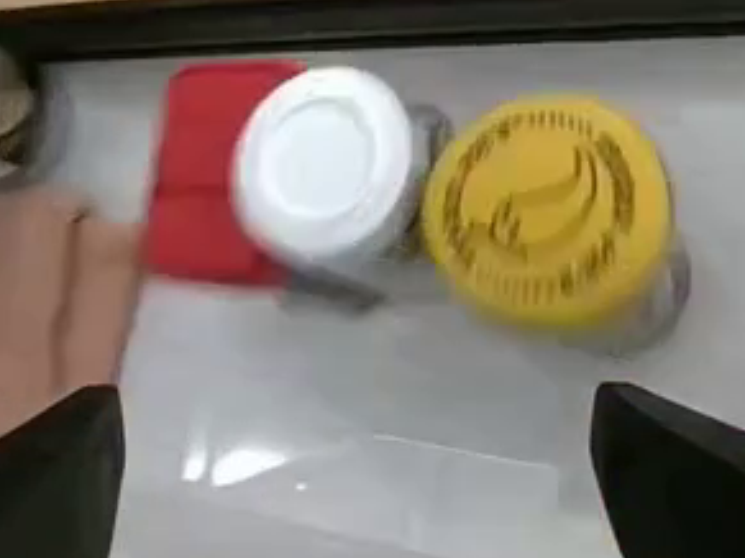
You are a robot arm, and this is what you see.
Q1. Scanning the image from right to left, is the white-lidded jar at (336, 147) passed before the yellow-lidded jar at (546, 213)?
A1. no

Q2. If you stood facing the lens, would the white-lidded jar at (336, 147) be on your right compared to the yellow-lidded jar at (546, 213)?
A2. yes

